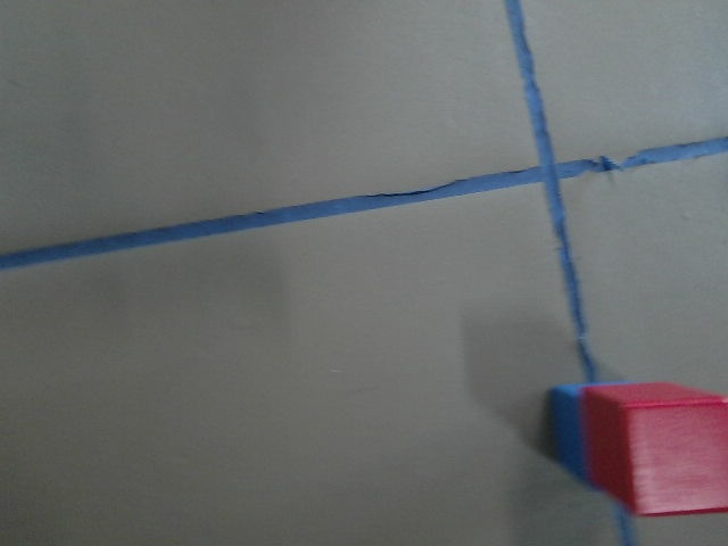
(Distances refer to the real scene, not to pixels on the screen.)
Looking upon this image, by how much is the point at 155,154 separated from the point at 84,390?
153 millimetres

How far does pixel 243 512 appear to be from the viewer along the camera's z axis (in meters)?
0.322

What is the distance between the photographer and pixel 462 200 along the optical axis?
1.084 feet

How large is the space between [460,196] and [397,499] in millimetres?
191

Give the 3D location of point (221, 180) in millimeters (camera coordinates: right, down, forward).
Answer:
(-89, -60, 331)

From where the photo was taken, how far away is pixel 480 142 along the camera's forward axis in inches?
13.06

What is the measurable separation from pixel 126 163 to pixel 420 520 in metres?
0.286

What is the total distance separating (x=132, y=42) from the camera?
0.334 meters

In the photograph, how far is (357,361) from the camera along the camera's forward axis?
12.85 inches

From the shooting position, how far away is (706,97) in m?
0.333

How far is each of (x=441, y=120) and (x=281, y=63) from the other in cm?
10.8

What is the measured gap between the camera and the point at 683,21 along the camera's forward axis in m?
0.335

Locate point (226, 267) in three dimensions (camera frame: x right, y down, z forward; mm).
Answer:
(-85, -5, 329)

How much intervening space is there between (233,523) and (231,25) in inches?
12.24

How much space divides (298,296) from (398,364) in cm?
7.5

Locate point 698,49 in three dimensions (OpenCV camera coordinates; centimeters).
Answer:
(21.3, -14.4, 33.4)

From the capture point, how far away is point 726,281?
328 millimetres

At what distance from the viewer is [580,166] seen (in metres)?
0.331
